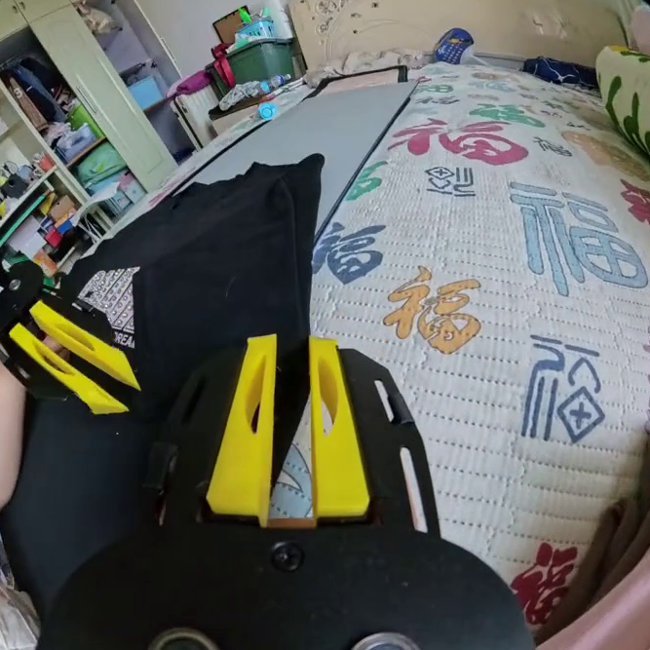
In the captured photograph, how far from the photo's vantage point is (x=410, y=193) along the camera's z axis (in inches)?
14.85

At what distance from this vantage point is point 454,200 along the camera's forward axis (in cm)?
34.5

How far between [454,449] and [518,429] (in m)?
0.054

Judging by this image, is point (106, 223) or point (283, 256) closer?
point (283, 256)

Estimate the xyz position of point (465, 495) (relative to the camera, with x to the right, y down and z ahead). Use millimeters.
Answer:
(104, 117, 160)

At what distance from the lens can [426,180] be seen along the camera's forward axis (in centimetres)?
38.9

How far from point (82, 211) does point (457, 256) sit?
3.072m

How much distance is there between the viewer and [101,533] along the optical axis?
179 mm

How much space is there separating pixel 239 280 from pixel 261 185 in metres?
0.272

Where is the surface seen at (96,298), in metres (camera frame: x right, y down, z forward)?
(-0.498, -0.069, 0.476)

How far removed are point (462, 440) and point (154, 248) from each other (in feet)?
1.990

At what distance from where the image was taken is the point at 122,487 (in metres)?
0.210

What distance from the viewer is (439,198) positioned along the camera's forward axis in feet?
1.165

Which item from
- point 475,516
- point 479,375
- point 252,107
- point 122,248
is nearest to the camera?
point 475,516

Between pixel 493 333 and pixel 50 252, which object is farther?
pixel 50 252

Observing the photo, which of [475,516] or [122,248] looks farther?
[122,248]

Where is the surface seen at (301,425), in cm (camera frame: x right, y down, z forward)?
(-1.9, 8.7, 22.8)

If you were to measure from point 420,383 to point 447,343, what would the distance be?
0.146ft

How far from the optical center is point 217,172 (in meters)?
0.711

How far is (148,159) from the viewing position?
8.443 ft

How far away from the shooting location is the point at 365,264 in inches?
12.26

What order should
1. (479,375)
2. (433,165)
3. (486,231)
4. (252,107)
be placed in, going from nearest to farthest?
(479,375) → (486,231) → (433,165) → (252,107)

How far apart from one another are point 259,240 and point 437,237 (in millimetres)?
232
